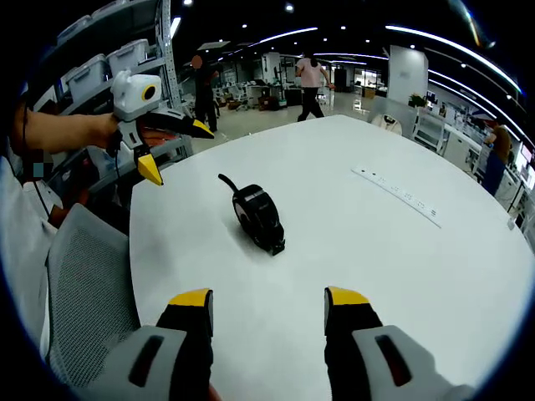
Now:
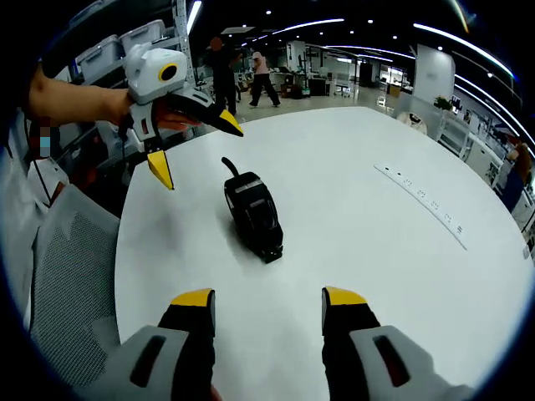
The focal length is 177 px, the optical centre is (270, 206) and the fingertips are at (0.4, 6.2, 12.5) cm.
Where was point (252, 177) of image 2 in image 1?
[256, 188]
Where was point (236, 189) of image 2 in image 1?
[246, 198]
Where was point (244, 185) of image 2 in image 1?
[251, 194]
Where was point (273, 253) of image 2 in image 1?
[277, 246]
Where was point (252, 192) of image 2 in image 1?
[258, 199]
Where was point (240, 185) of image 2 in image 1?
[248, 195]
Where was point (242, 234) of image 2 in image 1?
[251, 234]
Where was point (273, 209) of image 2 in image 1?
[276, 211]
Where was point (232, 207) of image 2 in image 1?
[242, 213]
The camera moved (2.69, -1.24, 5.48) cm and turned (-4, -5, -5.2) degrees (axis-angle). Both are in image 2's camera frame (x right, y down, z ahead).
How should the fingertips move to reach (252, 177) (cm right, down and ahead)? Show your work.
Same point in image 1: (256, 188)
Lens distortion: small
Corrected for the turn = (256, 188) rotated by (4, 5, 5.2) degrees = (274, 175)
Disparity in x = 274 − 252 = 22 px
Pixels from centre = 274 − 270 = 4 px
Depth = (focal length × move right − pixels from centre × move ahead) / disparity = (177 × 2.69 − 4 × 5.48) / 22 = (476.13 − 21.92) / 22 = 454.21 / 22 = 20.6 cm
Right of the camera ≈ -2.2 cm
Down from the camera ≈ -3.5 cm
Offset = (right, down, depth) − fingertips = (-2.2, -3.5, 20.6) − (0.4, 6.2, 12.5) = (-2.6, -9.7, 8.1) cm
Would the fingertips close on that exact spot? no
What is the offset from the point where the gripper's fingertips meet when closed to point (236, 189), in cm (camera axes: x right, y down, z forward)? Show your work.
Same point in image 1: (246, 198)
Lens distortion: small
Corrected for the turn = (246, 198) rotated by (4, 5, 5.2) degrees = (263, 184)
Disparity in x = 263 − 236 = 27 px
Pixels from centre = 263 − 270 = -7 px
Depth = (focal length × move right − pixels from centre × move ahead) / disparity = (177 × 2.69 − (-7) × 5.48) / 27 = (476.13 − (-38.36)) / 27 = 514.49 / 27 = 19.1 cm
Right of the camera = (x − centre x) × depth / focal length = (236 − 270) × 19.1 / 177 = -3.7 cm
Down from the camera = (y − centre y) × depth / focal length = (189 − 206) × 19.1 / 177 = -1.8 cm
Offset = (right, down, depth) − fingertips = (-3.7, -1.8, 19.1) − (0.4, 6.2, 12.5) = (-4.1, -8.0, 6.6) cm
Would the fingertips close on that exact spot? no
